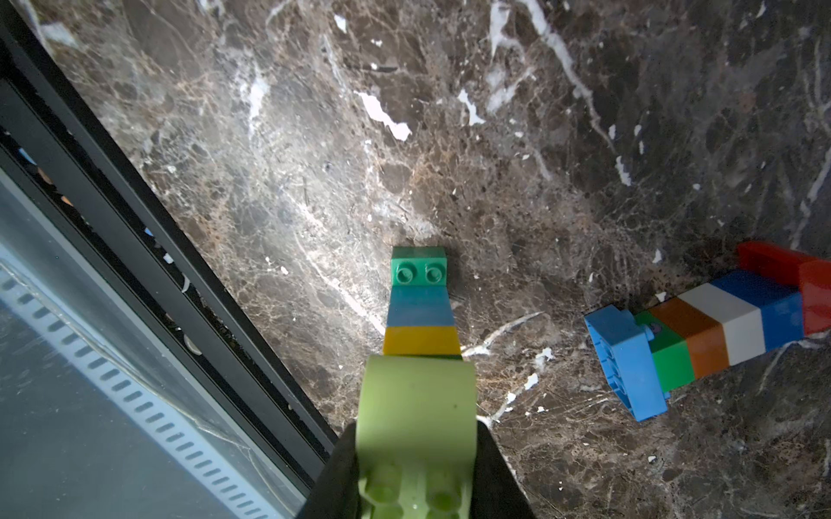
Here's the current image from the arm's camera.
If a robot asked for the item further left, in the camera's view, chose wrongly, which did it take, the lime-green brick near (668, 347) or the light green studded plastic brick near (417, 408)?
the lime-green brick

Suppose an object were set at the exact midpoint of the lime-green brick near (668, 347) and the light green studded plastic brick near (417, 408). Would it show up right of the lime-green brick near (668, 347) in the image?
no

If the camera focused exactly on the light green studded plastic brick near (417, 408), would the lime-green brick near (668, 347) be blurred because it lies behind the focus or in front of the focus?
behind the focus

